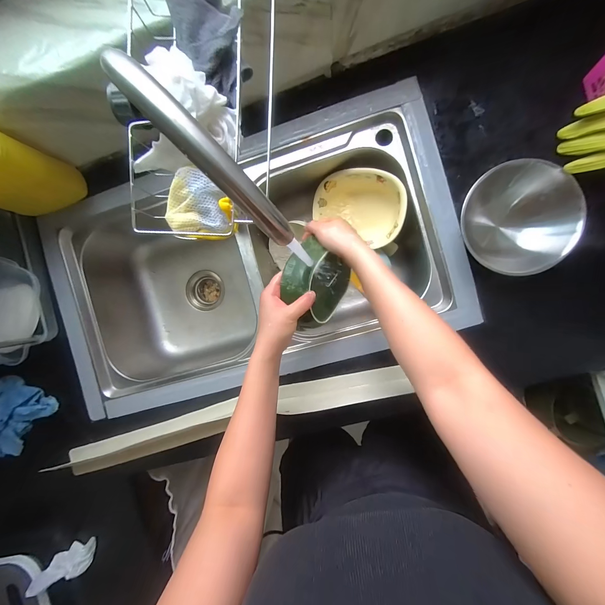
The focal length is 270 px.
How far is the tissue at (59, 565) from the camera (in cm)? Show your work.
Opposite edges: (25, 595), (96, 544)
Actual span ~ 17.9 cm
Span in pixels = sqrt((96 - 25)**2 + (595 - 544)**2) = 87 px
Depth = focal length * actual span / span in pixels = 270 * 17.9 / 87 = 55.6 cm
